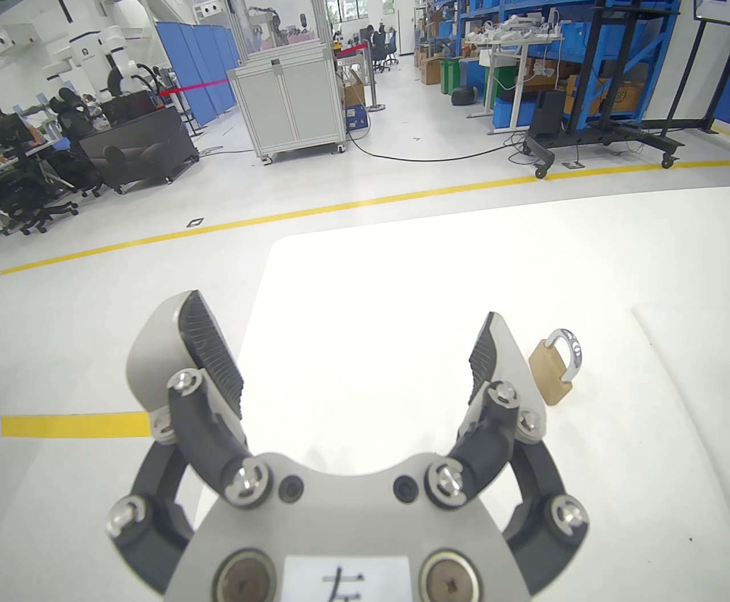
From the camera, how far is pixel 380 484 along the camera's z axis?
0.061 meters

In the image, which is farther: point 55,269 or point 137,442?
point 55,269

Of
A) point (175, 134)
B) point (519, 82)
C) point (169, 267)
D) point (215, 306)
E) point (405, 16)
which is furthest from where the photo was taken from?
point (405, 16)

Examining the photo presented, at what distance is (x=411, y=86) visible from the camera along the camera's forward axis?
4.560m

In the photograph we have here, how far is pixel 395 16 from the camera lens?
5223 millimetres

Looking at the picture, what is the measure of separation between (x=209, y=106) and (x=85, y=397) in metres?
5.837

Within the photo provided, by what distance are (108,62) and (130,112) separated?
50.4 cm

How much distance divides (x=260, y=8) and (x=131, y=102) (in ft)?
5.538

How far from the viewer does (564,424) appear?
212mm

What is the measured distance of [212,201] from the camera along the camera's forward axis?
7.961 feet

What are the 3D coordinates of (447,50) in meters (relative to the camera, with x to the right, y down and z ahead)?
(1.561, -4.237, 4.350)

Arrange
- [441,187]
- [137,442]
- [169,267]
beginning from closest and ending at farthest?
[137,442] → [169,267] → [441,187]

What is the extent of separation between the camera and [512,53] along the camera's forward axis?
2.445m

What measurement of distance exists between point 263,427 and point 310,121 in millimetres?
3070

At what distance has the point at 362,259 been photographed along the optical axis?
394mm

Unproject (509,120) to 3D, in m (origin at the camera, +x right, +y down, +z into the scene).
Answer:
(1.533, -1.797, 2.606)

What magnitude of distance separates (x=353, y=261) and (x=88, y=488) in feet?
4.149

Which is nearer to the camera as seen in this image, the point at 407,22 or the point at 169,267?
the point at 169,267

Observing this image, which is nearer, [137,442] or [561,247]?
[561,247]

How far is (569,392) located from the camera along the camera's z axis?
0.228 meters

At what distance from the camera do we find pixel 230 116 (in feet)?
17.131

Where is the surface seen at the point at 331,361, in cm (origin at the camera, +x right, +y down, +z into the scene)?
(-2.5, 6.4, 28.6)

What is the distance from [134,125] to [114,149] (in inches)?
14.43
